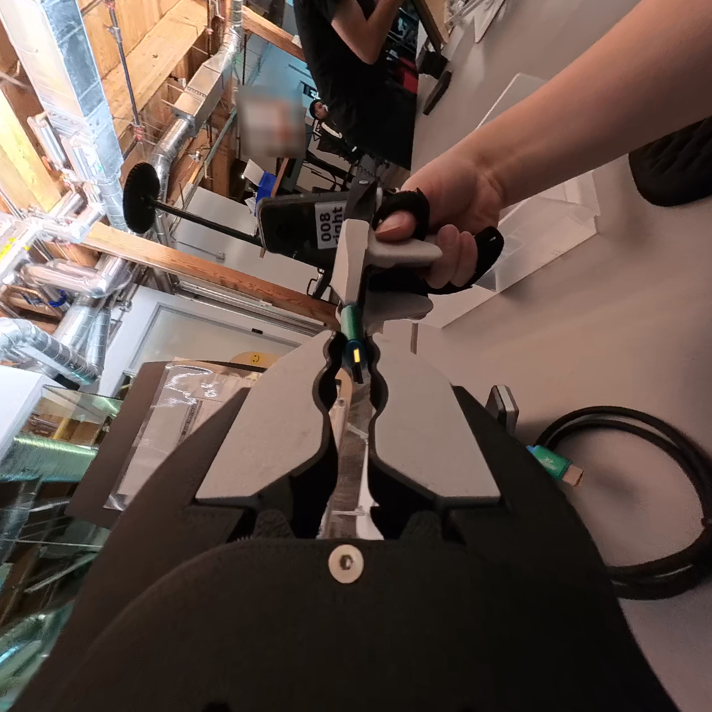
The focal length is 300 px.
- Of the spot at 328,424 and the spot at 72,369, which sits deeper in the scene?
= spot at 72,369
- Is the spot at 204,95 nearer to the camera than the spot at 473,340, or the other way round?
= spot at 473,340
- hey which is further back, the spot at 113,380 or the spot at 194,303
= spot at 194,303
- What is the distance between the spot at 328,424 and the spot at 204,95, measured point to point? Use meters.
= 5.74
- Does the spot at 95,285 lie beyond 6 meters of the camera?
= no
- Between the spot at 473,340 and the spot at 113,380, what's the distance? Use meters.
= 4.19
